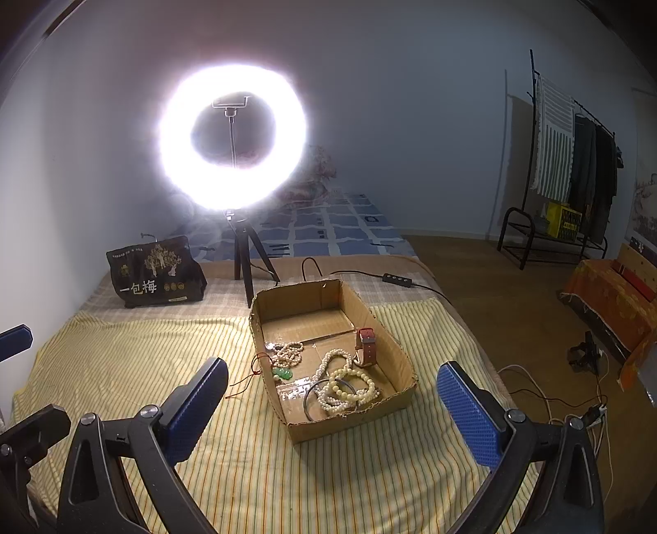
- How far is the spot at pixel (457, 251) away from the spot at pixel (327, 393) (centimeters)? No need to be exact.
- About 167 centimeters.
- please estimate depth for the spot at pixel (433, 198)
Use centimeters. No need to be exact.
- About 175 centimeters.
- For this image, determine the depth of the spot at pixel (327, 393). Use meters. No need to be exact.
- About 0.31 meters.
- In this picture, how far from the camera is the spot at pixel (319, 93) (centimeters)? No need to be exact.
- About 132 centimeters.
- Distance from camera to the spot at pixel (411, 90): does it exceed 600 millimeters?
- Yes.
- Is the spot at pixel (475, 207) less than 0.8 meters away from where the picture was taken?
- No.
